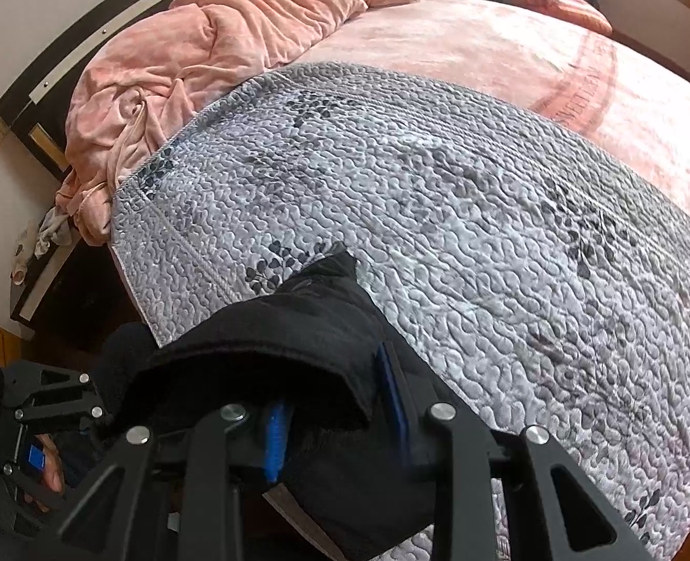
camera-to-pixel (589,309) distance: 322 millimetres
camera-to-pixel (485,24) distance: 742 millimetres
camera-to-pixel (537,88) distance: 538 millimetres
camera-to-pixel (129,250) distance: 616 millimetres
